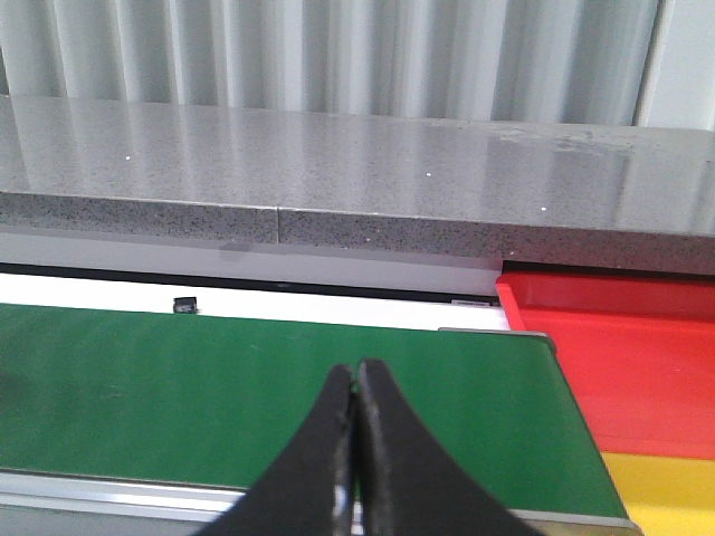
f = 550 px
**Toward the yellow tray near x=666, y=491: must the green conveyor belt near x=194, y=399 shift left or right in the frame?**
right

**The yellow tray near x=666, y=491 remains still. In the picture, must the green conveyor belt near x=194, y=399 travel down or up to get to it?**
down

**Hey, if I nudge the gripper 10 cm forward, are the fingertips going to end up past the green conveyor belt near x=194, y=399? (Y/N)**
N

